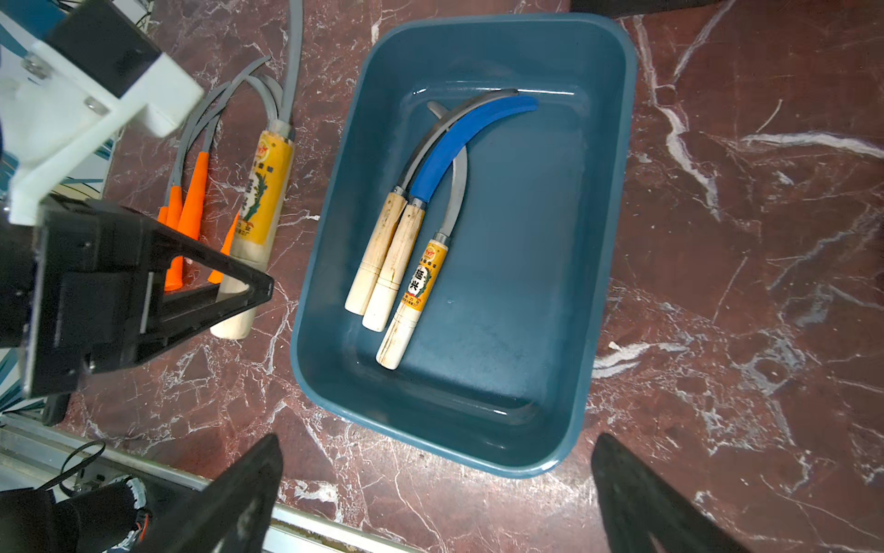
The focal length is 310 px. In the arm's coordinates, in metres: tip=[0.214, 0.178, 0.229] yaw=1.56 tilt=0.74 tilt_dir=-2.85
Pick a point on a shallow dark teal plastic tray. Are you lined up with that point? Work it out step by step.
Shallow dark teal plastic tray: at (483, 396)
Spot straight below the gripper: (494, 384)
Offset right in the picture ≈ -0.011 m
Offset up in the picture ≈ -0.010 m
Picture right, in the arm's axes = (cos(yaw), sin(yaw)) = (cos(1.56), sin(1.56)) = (0.011, 1.000)
Picture up, in the arm's axes = (-sin(yaw), cos(yaw)) = (-1.000, 0.011)
Move = offset right × picture right + offset up × picture up = -0.011 × (0.011, 1.000) + (-0.010) × (-1.000, 0.011) = (0.010, -0.011) m
Goal = tip + move = (0.214, 0.178) + (0.010, -0.011) = (0.224, 0.167) m
Distance to move = √(0.010² + (-0.011)²) = 0.015 m
Lined up (within 0.02 m)? 0.015 < 0.02, so yes
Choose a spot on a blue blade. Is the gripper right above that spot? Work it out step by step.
Blue blade: at (502, 108)
Spot straight below the gripper: (494, 384)
Offset right in the picture ≈ 0.019 m
Offset up in the picture ≈ 0.265 m
Picture right, in the arm's axes = (cos(yaw), sin(yaw)) = (cos(1.56), sin(1.56)) = (0.011, 1.000)
Picture up, in the arm's axes = (-sin(yaw), cos(yaw)) = (-1.000, 0.011)
Move = offset right × picture right + offset up × picture up = 0.019 × (0.011, 1.000) + 0.265 × (-1.000, 0.011) = (-0.265, 0.022) m
Goal = tip + move = (0.214, 0.178) + (-0.265, 0.022) = (-0.051, 0.200) m
Distance to move = √((-0.265)² + 0.022²) = 0.266 m
Lined up (within 0.02 m)? 0.266 ≥ 0.02, so no
